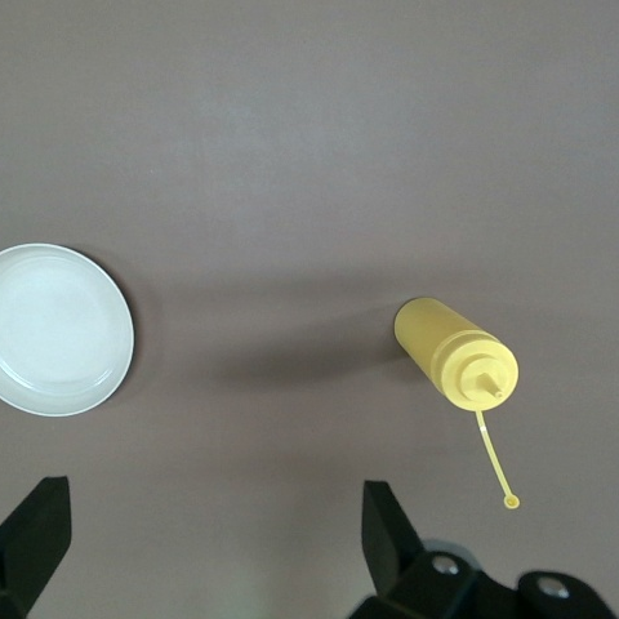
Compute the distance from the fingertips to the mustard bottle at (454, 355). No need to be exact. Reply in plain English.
11 in, roughly.
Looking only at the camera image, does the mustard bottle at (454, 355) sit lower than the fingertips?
No.
